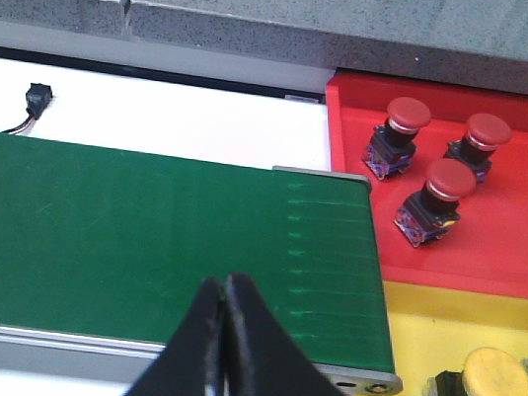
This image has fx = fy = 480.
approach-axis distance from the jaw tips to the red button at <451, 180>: 25.7 cm
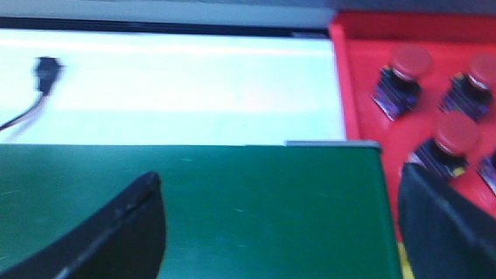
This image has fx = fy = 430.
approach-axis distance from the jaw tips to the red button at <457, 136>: 21.2 cm
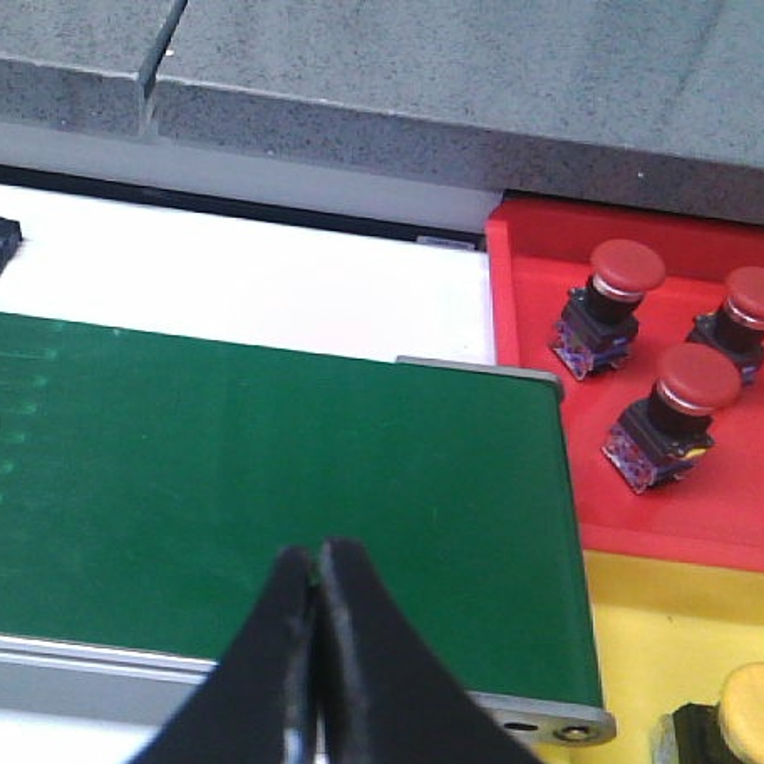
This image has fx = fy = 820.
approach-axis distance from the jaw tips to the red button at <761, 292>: 31.5 cm
